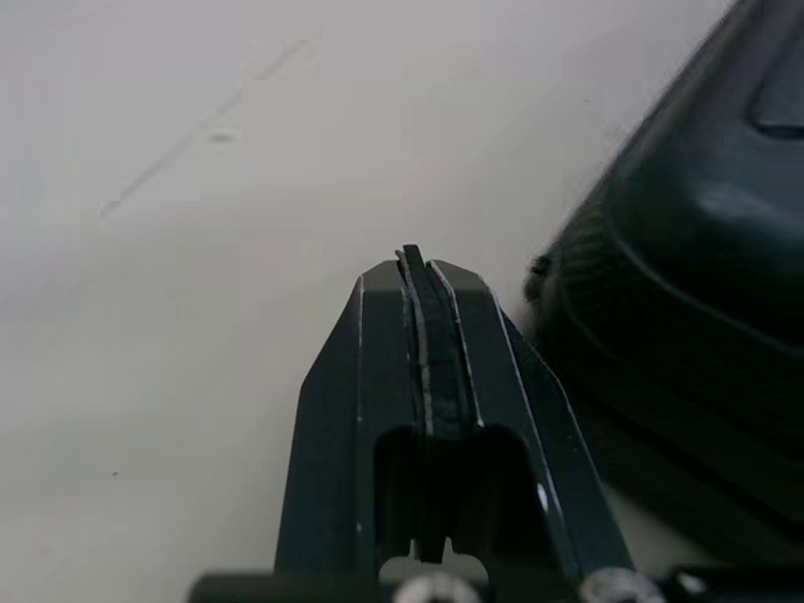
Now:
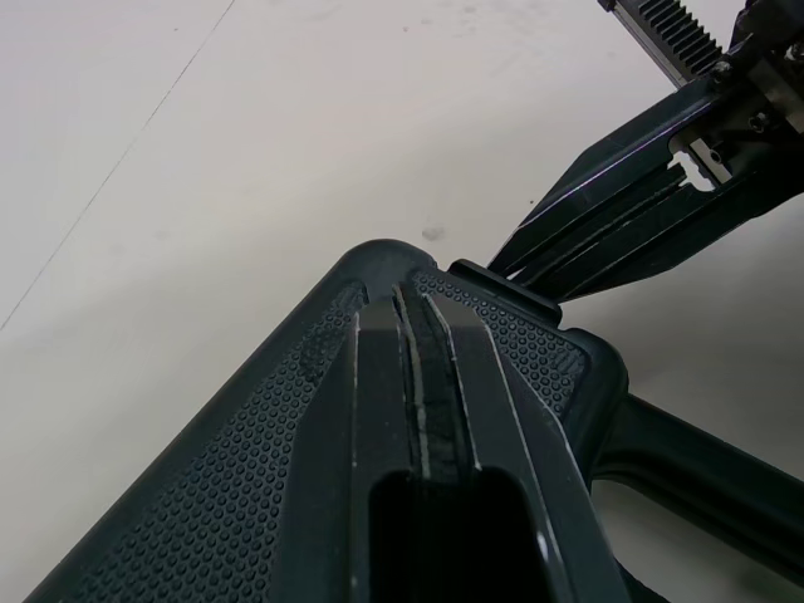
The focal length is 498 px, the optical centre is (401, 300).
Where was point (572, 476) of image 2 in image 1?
on the gripper
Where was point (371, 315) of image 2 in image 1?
on the gripper
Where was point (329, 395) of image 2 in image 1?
on the gripper
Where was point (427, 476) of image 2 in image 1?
on the gripper
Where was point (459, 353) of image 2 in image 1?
on the gripper
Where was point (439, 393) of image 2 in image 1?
on the gripper
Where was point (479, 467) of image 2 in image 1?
on the gripper
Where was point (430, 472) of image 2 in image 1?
on the gripper
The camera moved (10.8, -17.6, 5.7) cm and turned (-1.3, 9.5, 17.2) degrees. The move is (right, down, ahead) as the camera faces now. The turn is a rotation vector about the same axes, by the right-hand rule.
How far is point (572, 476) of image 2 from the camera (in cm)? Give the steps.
In image 1: it moves with the camera, so can't triangulate
Depth by eye ≈ 5.8 cm
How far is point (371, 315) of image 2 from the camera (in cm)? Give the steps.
In image 1: it moves with the camera, so can't triangulate
Depth by eye ≈ 7.7 cm
